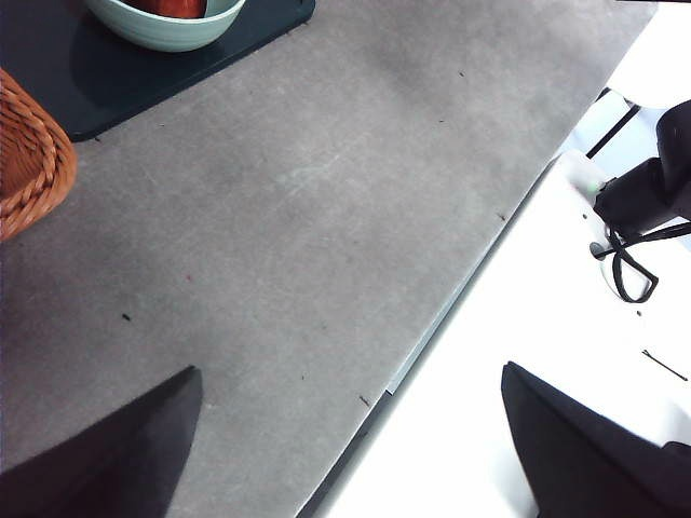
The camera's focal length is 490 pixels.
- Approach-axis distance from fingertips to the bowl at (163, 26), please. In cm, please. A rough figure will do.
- That'd be 24 cm.
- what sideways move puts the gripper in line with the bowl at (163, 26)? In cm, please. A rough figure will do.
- Close to 12 cm to the left.
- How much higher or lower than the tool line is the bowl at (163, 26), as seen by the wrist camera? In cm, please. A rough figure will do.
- That's 10 cm up, gripper frame.
